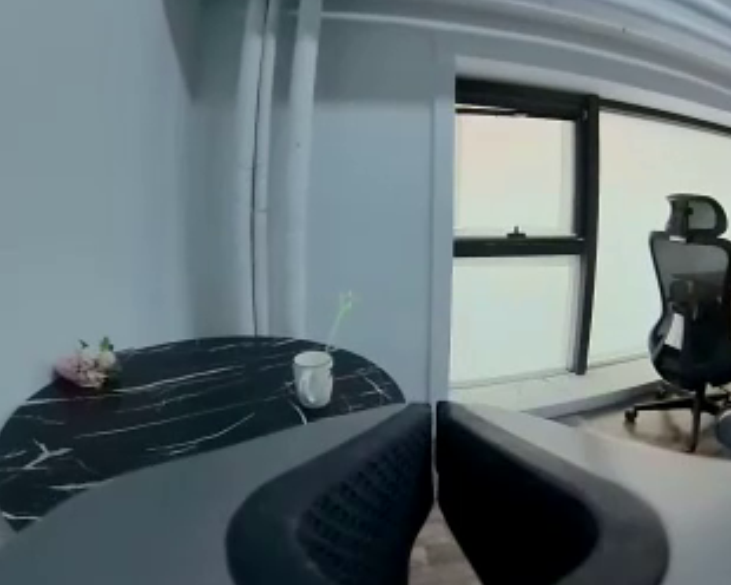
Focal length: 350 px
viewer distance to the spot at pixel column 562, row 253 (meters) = 1.91
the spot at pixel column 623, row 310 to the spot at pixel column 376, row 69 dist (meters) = 2.15
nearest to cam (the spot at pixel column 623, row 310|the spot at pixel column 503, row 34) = spot at pixel column 503, row 34
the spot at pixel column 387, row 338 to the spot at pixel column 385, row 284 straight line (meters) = 0.26
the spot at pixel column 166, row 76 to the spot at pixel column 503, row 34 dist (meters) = 1.51
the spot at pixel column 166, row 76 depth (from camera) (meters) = 1.15
